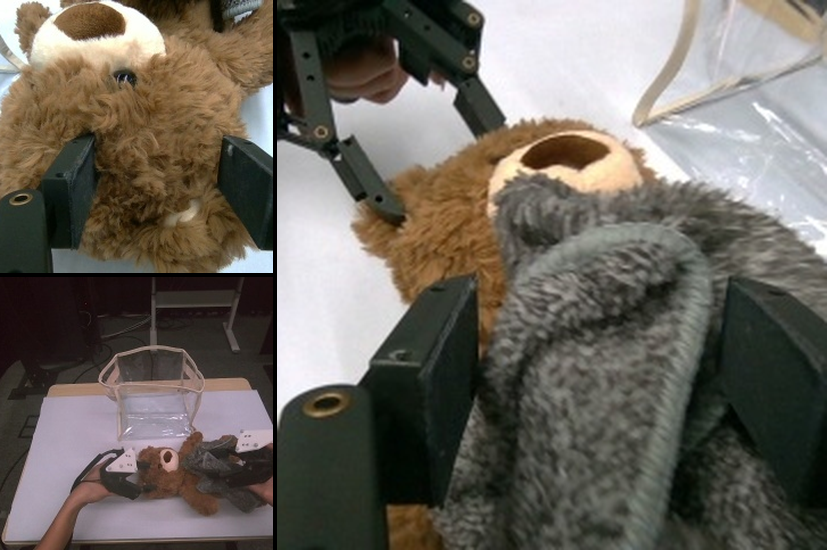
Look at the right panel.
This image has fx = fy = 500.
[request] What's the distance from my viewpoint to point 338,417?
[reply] 62 millimetres
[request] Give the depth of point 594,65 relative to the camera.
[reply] 441 millimetres
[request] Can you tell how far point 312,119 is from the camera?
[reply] 206 millimetres
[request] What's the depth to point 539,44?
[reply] 462 millimetres
